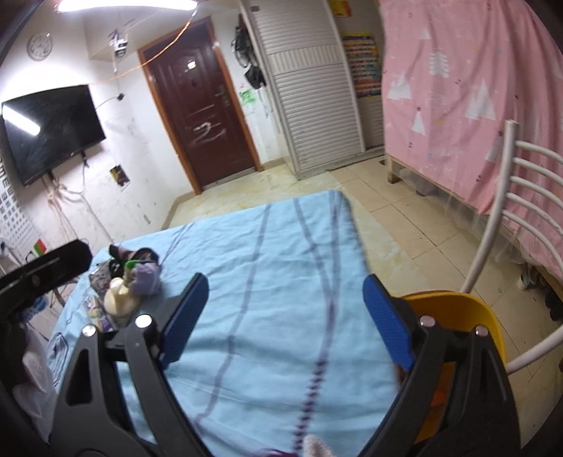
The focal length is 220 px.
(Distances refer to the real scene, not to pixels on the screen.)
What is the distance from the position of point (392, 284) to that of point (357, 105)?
1.64 m

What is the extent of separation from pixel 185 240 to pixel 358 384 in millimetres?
311

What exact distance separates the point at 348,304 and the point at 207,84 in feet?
8.43

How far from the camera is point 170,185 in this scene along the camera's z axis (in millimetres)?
2445

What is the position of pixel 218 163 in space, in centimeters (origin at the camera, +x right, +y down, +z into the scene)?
(-81.1, -70.9, 248.2)

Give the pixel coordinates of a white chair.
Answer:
(510, 197)

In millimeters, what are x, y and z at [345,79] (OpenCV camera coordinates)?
(553, -1307, 1628)

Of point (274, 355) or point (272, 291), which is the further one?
point (272, 291)

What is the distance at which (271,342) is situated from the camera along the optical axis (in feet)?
0.52

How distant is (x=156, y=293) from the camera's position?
9.33 inches

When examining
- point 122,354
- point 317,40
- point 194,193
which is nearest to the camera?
point 122,354

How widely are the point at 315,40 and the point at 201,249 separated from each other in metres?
1.99

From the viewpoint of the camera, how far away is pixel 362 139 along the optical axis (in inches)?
77.66

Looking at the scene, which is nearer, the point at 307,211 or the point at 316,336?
the point at 316,336

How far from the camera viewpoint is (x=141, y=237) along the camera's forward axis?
1.268 ft

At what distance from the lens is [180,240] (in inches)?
13.03

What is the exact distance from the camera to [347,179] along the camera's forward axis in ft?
6.19

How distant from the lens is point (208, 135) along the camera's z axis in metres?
2.28
